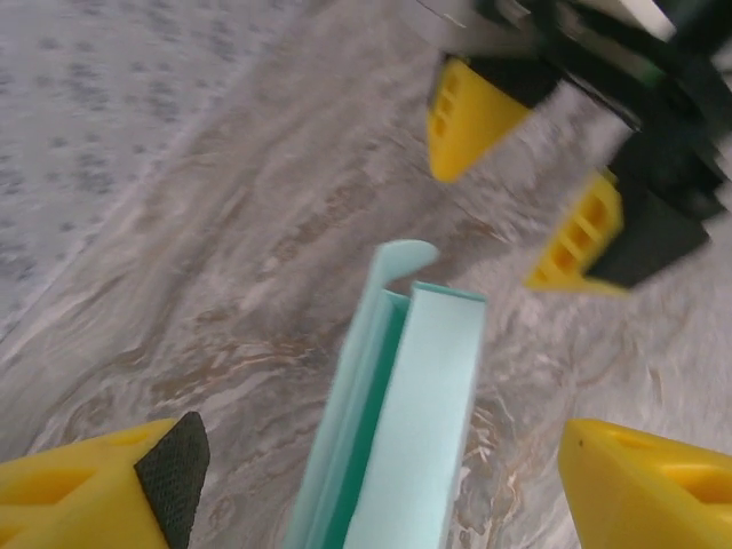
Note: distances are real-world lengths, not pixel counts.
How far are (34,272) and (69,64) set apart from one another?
0.681 ft

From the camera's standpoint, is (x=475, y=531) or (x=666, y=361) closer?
(x=475, y=531)

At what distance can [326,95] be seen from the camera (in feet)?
1.69

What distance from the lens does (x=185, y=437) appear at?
86 millimetres

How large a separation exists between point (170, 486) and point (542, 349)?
288mm

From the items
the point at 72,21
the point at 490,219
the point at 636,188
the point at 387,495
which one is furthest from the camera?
the point at 72,21

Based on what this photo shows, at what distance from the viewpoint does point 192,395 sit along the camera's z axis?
35.8cm

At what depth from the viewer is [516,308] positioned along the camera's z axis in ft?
1.12

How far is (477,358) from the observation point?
0.738ft

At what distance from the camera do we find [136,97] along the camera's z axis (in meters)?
0.49

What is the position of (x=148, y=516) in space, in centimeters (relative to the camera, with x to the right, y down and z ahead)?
(-3.7, 4.0, 7.3)

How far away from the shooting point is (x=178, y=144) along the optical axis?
20.65 inches

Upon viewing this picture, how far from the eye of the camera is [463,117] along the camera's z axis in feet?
0.76

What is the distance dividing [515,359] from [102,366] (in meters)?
0.34

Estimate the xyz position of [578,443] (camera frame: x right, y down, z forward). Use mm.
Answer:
(39, 32, 84)

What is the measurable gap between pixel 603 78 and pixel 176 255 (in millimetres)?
393

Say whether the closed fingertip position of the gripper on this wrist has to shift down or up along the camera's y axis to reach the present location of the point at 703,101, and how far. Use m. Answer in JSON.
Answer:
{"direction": "up", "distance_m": 0.091}

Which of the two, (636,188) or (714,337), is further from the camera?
(714,337)

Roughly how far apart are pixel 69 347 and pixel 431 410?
36.0cm

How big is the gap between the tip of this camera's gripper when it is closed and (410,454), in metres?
0.12

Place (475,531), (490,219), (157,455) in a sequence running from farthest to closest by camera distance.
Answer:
(490,219) → (475,531) → (157,455)

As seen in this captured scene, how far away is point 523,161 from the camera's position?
40.9cm

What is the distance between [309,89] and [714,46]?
0.44 meters

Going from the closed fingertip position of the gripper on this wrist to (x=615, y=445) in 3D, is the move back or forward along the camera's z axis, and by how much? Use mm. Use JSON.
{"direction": "back", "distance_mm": 19}

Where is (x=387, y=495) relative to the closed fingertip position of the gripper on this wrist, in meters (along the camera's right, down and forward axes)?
(0.006, 0.063, 0.105)

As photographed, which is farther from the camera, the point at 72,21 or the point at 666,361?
the point at 72,21

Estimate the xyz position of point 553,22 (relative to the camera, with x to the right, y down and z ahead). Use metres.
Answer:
(0.057, -0.079, 0.139)
